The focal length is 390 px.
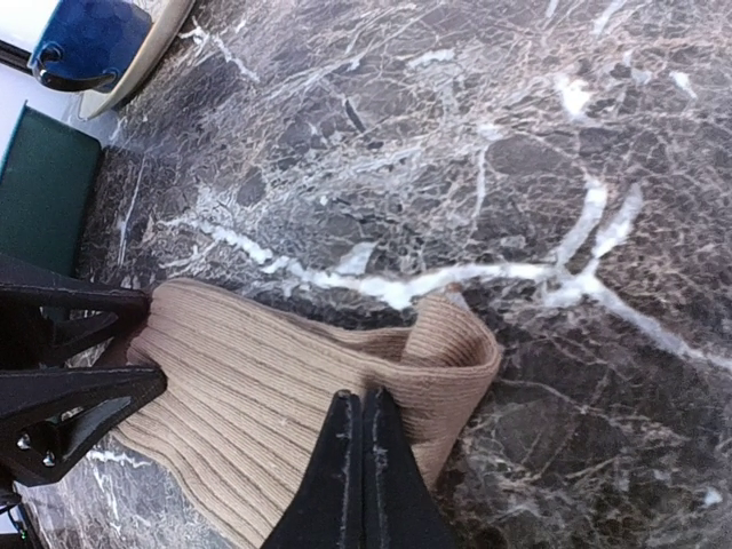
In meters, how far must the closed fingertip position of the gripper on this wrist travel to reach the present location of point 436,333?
0.025

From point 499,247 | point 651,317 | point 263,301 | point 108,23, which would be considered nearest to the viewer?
point 651,317

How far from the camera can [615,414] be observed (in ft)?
0.218

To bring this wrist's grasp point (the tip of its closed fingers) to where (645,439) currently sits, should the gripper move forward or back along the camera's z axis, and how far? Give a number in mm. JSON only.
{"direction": "back", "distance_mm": 19}

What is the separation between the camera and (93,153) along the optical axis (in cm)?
26.6

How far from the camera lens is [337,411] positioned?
2.75 inches

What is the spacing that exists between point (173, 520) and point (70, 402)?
2.99 inches

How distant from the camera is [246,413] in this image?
11.7 centimetres

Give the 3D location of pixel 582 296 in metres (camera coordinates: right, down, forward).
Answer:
(0.050, 0.005, 0.075)

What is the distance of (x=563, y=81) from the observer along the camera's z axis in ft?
0.276

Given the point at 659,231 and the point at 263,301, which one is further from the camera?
the point at 263,301

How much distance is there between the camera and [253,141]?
150mm

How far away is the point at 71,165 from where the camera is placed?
0.819 feet

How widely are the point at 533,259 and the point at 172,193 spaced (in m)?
0.170

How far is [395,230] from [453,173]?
22 mm

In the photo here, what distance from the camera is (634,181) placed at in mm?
72

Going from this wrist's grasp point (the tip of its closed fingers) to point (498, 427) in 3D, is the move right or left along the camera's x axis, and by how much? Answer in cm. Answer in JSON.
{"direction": "right", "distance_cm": 3.1}

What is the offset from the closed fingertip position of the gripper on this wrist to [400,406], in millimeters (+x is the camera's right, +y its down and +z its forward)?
(9, -2, 0)

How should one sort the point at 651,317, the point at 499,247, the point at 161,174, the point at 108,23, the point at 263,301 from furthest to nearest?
1. the point at 108,23
2. the point at 161,174
3. the point at 263,301
4. the point at 499,247
5. the point at 651,317

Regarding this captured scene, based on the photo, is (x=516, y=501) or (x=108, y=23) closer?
(x=516, y=501)

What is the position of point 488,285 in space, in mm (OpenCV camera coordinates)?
(31, 2, 88)

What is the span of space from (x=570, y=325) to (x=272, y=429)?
86 mm

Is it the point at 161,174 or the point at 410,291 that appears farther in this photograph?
the point at 161,174

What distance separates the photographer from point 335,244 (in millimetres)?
116

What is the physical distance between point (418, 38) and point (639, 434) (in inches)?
5.07

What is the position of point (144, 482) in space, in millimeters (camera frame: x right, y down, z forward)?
(-105, 103, 158)

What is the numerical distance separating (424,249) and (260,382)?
6.3 centimetres
